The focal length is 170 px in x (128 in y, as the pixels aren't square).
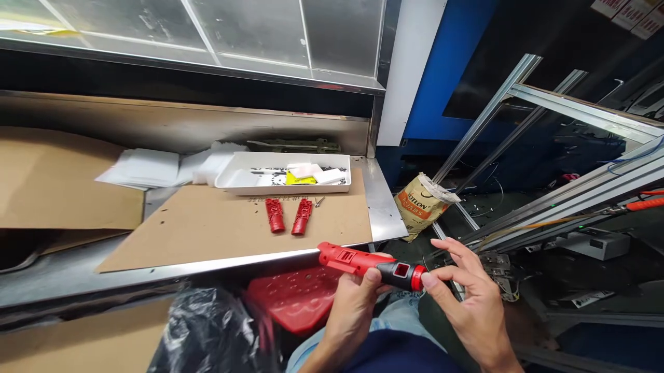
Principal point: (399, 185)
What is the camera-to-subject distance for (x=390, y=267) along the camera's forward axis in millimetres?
196

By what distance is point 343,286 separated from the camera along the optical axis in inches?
8.24

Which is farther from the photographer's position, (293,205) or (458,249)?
(293,205)

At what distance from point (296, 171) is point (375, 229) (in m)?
0.403

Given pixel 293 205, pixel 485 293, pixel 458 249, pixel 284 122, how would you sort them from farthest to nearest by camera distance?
pixel 284 122 > pixel 293 205 > pixel 458 249 > pixel 485 293

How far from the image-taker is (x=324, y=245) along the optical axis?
25.5 centimetres

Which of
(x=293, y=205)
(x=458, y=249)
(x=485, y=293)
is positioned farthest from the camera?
(x=293, y=205)

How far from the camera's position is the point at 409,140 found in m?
0.958

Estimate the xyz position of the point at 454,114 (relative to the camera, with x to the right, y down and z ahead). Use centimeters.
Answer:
(27.6, -47.3, 85.4)

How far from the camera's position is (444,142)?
102.3 centimetres

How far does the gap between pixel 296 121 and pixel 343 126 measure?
16.5cm

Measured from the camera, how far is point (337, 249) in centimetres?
24.2

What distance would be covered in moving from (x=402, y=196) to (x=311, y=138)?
69.2cm

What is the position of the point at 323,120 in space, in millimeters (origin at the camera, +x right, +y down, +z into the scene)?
(-294, -329, 650)

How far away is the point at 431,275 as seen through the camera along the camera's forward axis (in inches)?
7.07

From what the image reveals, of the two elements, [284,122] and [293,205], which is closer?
[293,205]

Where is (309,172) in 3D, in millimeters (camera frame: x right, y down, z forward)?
(-339, -64, 636)

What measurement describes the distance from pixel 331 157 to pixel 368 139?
0.666 feet

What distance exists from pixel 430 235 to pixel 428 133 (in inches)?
39.61

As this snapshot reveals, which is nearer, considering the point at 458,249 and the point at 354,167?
the point at 458,249

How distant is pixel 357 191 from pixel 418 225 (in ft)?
2.239

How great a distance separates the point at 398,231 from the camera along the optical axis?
21.93 inches

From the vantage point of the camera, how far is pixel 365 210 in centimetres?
59.6
